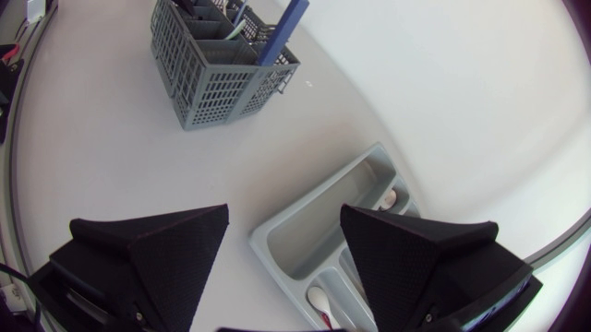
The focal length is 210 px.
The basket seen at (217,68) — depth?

Roughly 18.4cm.

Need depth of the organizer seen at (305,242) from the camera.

Close to 27.6cm.

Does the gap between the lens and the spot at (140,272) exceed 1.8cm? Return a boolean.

true

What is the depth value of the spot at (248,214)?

25.5cm from the camera.

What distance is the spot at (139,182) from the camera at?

19.5cm from the camera.

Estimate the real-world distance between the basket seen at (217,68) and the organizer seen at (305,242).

Looks like 24.4cm.

